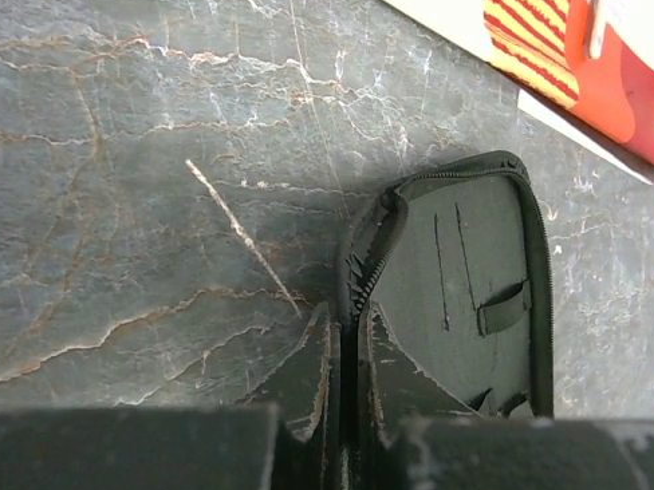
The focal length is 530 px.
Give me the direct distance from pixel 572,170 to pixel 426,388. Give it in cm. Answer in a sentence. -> The real-world distance between pixel 572,170 and pixel 426,388 is approximately 30.4 centimeters.
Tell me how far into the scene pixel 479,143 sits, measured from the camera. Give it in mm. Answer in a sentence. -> Pixel 479,143 sits 268 millimeters from the camera.
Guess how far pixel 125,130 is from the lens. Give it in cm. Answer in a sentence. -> In this image, the depth of pixel 125,130 is roughly 15.3 centimeters.
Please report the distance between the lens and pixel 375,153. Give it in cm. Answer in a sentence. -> Looking through the camera, pixel 375,153 is about 21.9 centimeters away.
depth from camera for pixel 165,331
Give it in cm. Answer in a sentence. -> Looking through the camera, pixel 165,331 is about 16.3 centimeters away.
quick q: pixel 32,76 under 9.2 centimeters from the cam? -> No
